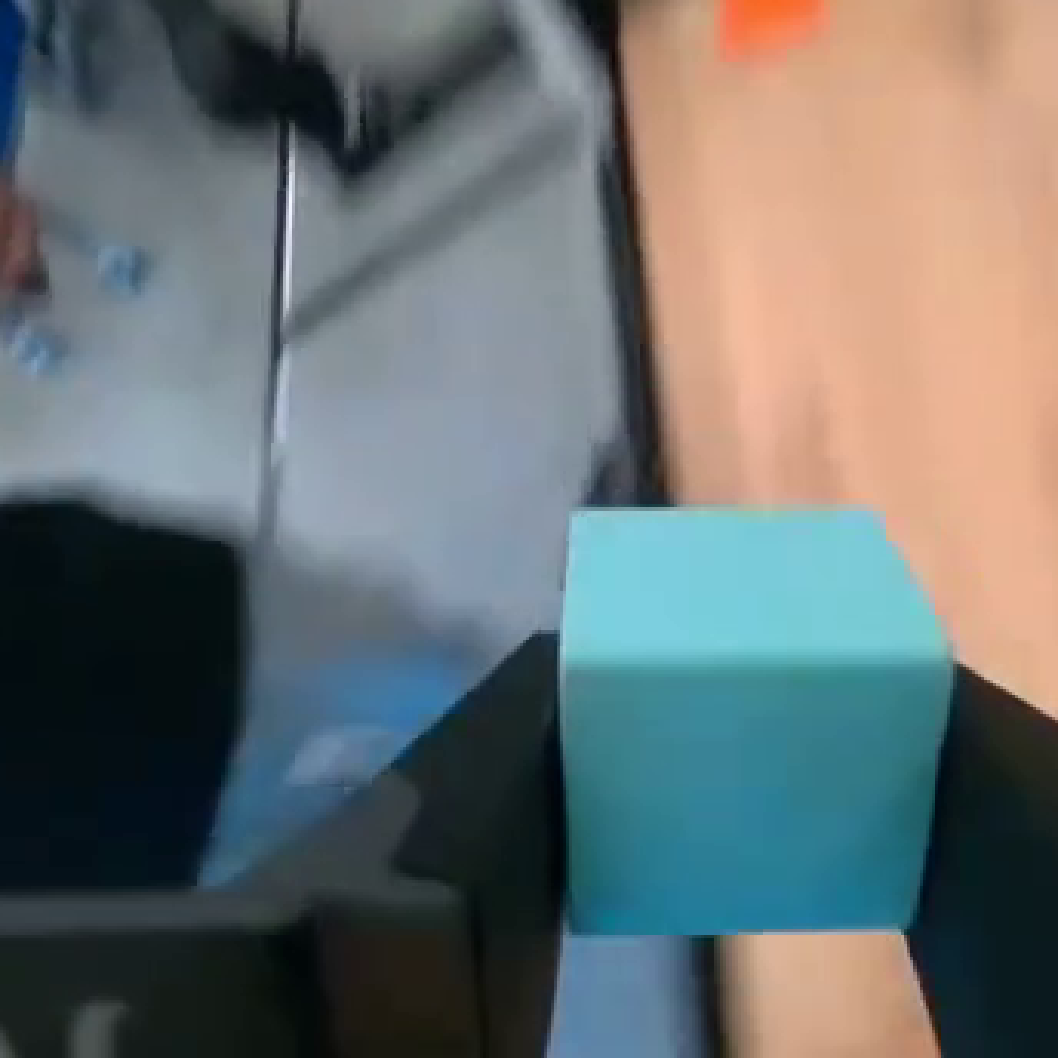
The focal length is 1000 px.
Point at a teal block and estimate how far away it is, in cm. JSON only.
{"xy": [751, 641], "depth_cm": 7.6}
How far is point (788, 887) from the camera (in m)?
0.082
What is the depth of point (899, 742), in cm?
7.9
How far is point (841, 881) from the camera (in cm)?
8.2
